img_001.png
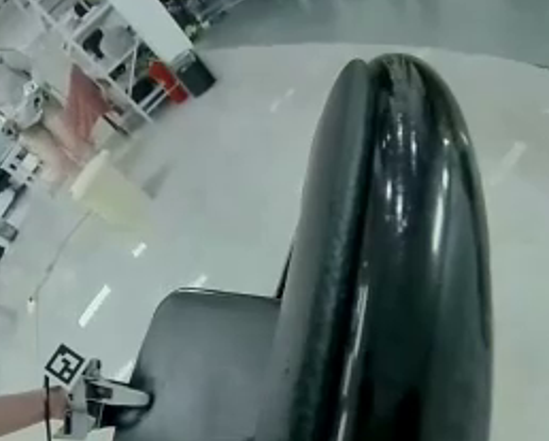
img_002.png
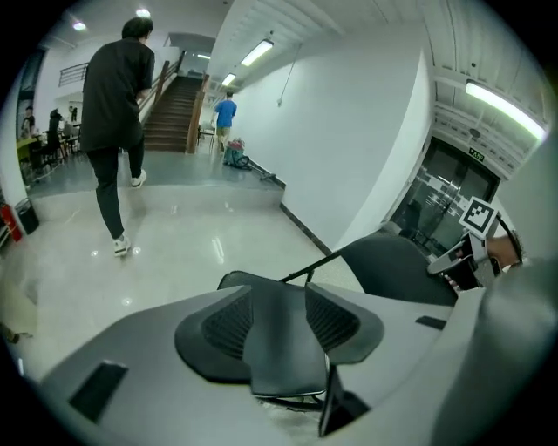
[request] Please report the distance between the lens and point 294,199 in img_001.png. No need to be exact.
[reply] 1.3 m from the camera.
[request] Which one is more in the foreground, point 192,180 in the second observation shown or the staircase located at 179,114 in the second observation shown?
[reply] It's point 192,180 in the second observation shown.
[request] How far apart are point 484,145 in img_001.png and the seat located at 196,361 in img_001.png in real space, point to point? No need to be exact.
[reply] Looks like 1.0 m.
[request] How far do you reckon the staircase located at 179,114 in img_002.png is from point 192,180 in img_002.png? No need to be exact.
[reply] Around 2.8 m.
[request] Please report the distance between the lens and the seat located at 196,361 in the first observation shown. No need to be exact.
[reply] It's roughly 0.5 m from the lens.
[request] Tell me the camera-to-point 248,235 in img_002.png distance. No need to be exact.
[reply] Around 1.3 m.
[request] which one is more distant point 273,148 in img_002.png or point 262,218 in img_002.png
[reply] Point 273,148 in img_002.png, it's more distant.
